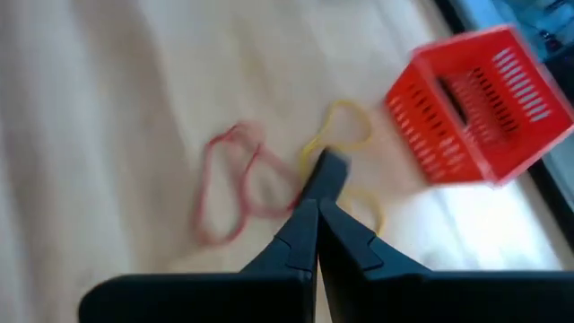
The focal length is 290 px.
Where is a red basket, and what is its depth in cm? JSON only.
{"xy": [477, 104], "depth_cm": 30.3}
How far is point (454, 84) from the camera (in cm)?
30.0
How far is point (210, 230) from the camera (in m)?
0.171
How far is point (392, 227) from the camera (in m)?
0.219
